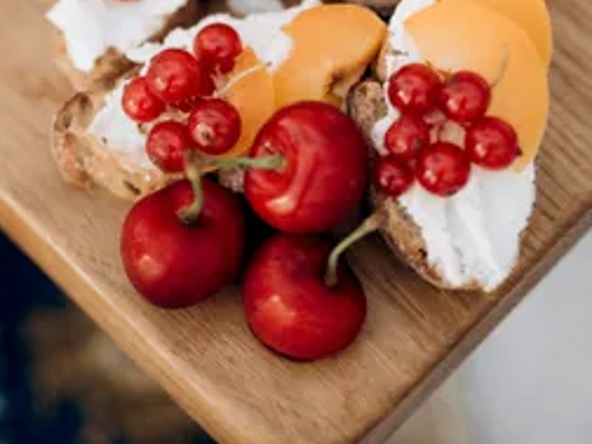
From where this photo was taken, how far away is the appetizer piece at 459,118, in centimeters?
37.5 centimeters
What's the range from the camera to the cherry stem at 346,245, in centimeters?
37.3 centimeters
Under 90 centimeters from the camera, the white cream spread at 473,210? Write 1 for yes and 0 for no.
1
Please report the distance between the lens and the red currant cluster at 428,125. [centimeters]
38.1 centimeters
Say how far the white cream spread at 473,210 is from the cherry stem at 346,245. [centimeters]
2.6 centimeters
